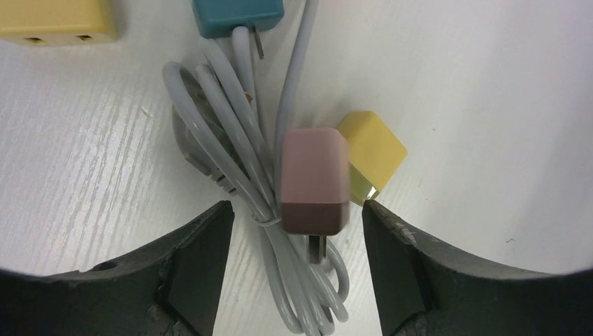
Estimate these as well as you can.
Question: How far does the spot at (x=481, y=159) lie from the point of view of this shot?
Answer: Estimated at 23.9 cm.

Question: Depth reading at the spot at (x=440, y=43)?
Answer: 20.8 cm.

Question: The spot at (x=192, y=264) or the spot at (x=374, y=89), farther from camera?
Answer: It would be the spot at (x=374, y=89).

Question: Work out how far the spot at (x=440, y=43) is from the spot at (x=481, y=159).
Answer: Estimated: 9.7 cm.

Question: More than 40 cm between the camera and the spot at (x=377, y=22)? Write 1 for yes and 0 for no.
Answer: 0

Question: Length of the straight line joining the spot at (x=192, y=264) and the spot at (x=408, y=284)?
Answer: roughly 6.5 cm

